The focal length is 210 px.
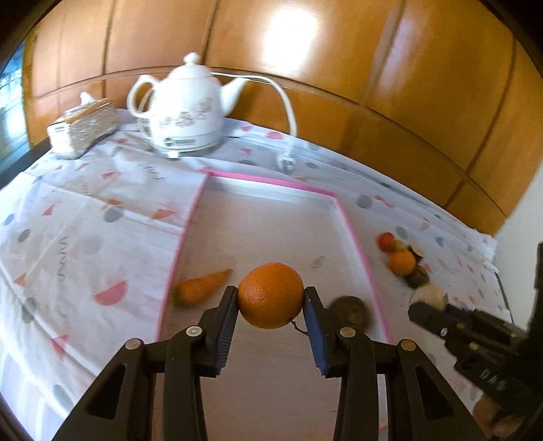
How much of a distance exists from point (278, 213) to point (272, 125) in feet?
0.929

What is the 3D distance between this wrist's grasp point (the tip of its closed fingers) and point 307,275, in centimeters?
9.2

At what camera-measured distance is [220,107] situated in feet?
1.036

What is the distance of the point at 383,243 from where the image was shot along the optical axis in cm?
27.9

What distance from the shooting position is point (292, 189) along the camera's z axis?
0.938 feet

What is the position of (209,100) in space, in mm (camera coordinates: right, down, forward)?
(-100, -229, 286)

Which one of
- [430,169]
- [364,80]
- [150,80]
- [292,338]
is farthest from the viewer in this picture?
[430,169]

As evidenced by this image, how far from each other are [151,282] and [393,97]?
55.0 cm

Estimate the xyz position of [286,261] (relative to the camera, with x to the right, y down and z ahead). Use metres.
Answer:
(0.019, 0.027, 0.220)

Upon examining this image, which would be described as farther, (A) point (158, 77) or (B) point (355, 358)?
(A) point (158, 77)

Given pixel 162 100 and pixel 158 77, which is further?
pixel 158 77

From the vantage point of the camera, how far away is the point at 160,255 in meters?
0.191

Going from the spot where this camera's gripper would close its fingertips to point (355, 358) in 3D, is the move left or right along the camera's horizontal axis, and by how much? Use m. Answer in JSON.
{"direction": "right", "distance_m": 0.032}

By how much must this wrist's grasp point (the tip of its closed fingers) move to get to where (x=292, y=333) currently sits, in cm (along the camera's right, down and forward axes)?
(2.0, 4.9, 3.4)

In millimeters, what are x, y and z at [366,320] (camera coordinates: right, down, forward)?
(87, 75, 162)

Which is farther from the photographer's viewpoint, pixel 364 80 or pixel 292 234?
pixel 364 80

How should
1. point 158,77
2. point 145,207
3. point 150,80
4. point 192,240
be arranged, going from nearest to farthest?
point 192,240, point 145,207, point 150,80, point 158,77

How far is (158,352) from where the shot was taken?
2.69 inches

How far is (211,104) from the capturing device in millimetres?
294

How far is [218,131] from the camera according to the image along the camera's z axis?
0.357 metres

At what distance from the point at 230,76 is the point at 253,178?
0.307m

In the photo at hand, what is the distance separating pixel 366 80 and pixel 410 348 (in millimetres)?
487

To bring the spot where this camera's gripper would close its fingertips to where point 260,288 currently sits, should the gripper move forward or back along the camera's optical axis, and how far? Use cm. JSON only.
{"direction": "back", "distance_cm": 2.4}

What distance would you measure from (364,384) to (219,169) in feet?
1.052

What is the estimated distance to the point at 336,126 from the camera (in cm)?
41.3

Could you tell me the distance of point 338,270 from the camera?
0.228 m

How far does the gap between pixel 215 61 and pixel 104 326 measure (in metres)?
0.526
